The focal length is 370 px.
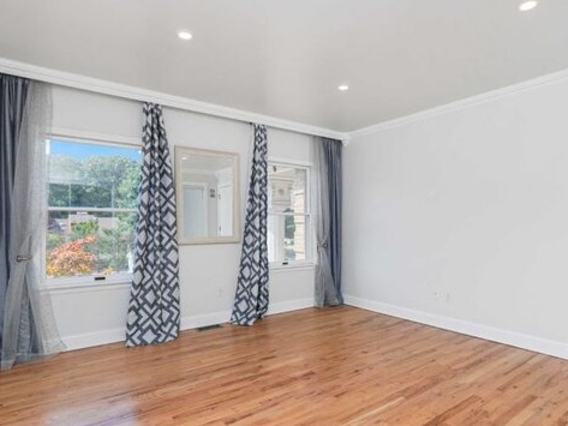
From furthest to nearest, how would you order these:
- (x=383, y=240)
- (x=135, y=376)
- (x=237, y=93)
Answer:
(x=383, y=240), (x=237, y=93), (x=135, y=376)

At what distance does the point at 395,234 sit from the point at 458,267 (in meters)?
0.97

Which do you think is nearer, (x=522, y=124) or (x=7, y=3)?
(x=7, y=3)

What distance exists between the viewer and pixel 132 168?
419 centimetres

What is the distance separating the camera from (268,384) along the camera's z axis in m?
2.83

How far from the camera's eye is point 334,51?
3.03 meters

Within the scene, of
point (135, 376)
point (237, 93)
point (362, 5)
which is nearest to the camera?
point (362, 5)

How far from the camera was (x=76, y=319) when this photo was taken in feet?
12.3

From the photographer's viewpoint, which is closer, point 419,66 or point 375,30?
point 375,30

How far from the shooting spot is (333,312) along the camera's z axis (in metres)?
5.06

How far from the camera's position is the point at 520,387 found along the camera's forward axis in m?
2.65

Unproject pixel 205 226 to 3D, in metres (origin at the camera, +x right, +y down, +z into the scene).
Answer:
(-0.93, 0.16, 4.55)

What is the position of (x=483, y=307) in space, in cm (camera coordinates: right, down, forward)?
(216, 102, 384)

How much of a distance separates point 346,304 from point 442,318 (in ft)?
5.27

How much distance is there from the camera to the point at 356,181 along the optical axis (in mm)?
5502

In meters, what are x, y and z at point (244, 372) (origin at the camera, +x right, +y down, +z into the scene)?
(-0.32, 1.33, 3.08)

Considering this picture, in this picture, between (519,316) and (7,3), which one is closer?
(7,3)

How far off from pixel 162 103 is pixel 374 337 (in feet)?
11.2

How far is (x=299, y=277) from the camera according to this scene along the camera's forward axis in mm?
5326

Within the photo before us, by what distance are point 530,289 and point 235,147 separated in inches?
144

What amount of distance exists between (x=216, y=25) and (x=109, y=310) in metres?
2.93

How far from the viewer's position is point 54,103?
12.2 ft

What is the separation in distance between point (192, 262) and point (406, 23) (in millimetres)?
3267
